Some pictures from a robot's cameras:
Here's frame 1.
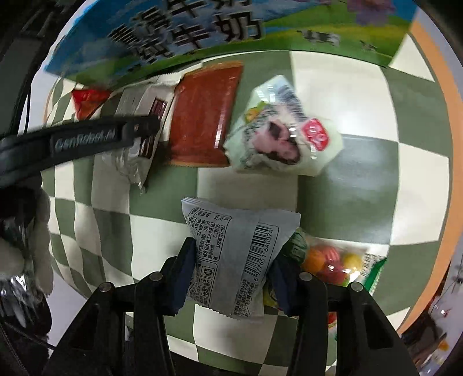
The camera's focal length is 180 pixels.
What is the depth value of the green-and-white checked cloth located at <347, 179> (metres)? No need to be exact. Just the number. 0.09
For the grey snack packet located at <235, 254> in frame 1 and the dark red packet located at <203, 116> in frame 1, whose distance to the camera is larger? dark red packet
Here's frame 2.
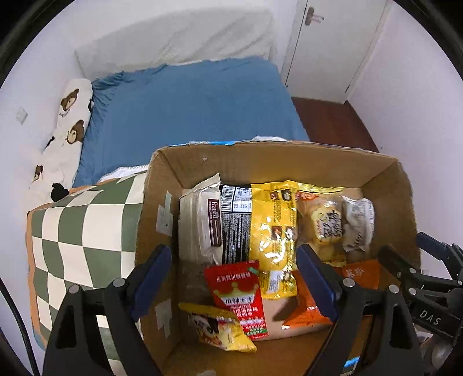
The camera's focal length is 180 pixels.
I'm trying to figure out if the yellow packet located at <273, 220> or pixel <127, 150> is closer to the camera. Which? yellow packet located at <273, 220>
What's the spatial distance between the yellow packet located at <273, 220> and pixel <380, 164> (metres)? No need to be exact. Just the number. 0.18
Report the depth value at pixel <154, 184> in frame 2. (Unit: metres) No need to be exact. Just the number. 0.17
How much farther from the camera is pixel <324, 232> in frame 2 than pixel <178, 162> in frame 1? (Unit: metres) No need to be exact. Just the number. 0.06
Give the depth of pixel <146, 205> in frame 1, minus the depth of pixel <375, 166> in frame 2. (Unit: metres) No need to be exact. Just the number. -0.04
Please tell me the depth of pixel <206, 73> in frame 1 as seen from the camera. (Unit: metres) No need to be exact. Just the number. 0.13
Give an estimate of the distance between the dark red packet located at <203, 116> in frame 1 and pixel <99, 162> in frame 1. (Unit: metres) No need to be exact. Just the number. 0.14
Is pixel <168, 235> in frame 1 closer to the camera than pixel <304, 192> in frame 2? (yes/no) Yes.
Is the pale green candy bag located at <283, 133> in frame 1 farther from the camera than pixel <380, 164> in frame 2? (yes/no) No.
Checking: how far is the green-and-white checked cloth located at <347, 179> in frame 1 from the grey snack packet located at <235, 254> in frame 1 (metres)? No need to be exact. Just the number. 0.08
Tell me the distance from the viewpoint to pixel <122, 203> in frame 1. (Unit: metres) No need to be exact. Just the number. 0.16
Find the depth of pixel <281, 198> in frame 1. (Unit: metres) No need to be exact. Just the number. 0.11
